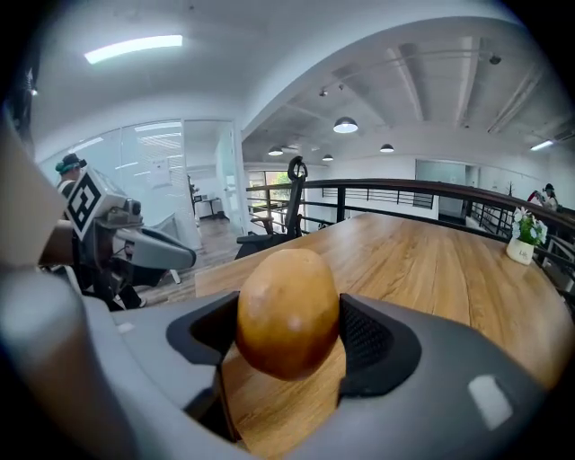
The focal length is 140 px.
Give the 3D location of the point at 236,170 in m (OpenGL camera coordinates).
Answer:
(-1.021, 1.093, -2.417)

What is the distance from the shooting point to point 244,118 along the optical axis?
2120mm

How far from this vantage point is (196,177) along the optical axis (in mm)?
4014

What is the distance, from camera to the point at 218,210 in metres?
4.814

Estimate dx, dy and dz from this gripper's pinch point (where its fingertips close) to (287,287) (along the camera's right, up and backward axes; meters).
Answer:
(0.006, 0.020, 0.037)

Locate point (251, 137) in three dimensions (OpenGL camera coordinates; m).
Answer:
(-1.442, 3.383, -4.462)

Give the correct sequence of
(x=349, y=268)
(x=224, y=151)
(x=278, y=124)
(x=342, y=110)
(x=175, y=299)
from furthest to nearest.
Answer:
(x=278, y=124) > (x=342, y=110) > (x=224, y=151) > (x=175, y=299) > (x=349, y=268)

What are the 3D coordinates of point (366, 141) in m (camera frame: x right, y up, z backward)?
(3.408, 3.776, -4.945)

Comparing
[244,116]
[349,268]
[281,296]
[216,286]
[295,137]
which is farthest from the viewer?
[295,137]

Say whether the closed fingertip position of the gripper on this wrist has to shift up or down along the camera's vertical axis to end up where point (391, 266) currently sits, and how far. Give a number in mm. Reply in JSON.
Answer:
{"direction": "down", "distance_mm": 49}

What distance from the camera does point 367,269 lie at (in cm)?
29.8

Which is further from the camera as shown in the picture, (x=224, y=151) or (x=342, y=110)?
(x=342, y=110)

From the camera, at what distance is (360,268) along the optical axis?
0.305 metres

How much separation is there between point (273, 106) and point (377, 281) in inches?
90.16

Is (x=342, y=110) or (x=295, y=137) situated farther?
(x=295, y=137)

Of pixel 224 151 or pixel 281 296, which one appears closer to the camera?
pixel 281 296

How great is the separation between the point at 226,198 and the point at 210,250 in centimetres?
159.0

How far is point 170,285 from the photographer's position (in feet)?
4.103

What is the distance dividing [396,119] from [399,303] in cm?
628.5

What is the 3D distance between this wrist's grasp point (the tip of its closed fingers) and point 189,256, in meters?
0.118

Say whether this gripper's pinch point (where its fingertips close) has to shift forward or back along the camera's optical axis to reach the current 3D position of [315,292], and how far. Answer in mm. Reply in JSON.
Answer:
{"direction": "back", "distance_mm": 37}

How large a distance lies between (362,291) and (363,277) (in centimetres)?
4.7

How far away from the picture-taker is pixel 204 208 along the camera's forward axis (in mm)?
4520

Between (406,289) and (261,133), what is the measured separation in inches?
232.57

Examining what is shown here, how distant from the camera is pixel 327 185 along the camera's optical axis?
1.180 meters

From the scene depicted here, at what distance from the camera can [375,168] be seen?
16.870ft

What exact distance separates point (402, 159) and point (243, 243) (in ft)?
21.516
